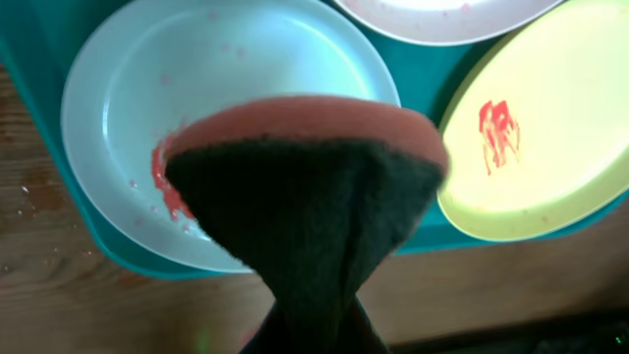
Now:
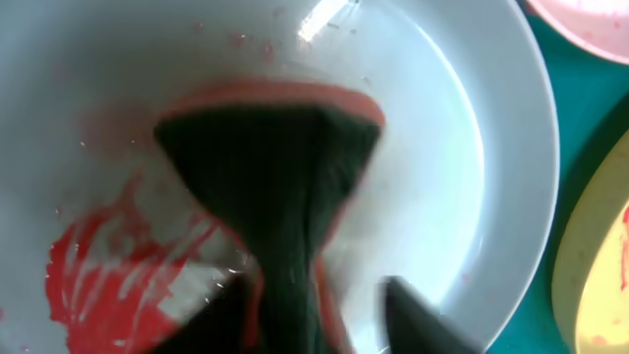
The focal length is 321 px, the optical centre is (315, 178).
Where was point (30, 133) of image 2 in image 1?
[138, 98]
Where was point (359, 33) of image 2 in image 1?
[287, 36]
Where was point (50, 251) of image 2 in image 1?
[151, 153]
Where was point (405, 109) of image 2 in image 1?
[319, 72]
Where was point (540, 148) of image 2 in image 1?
[391, 91]
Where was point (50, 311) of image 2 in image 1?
[154, 182]
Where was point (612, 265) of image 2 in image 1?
[478, 159]
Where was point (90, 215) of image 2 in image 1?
[167, 135]
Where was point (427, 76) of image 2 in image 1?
[328, 54]
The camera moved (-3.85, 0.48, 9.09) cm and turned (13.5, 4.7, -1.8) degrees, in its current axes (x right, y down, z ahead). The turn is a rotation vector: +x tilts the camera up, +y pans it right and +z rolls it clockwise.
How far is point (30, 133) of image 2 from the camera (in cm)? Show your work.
Match in image 1: (138, 98)
Lens distortion: small
Without the rotation = (138, 98) rotated by (-13.5, -4.7, 1.8) degrees = (110, 167)
Disparity in x = 110 - 30 = 80 px
Pixels from centre = 110 - 315 = -205 px
Depth = (focal length · move right - pixels from centre · move ahead) / disparity = (321 · (-3.85) - (-205) · 9.09) / 80 = (-1235.85 - (-1863.45)) / 80 = 627.6 / 80 = 7.8 cm
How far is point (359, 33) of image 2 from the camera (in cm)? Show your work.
Match in image 1: (287, 36)
Lens distortion: small
Without the rotation = (287, 36) rotated by (-13.5, -4.7, 1.8) degrees = (266, 117)
Disparity in x = 266 - 359 = -93 px
Pixels from centre = 266 - 315 = -49 px
Depth = (focal length · move right - pixels from centre · move ahead) / disparity = (321 · (-3.85) - (-49) · 9.09) / (-93) = (-1235.85 - (-445.41)) / (-93) = -790.44 / (-93) = 8.5 cm
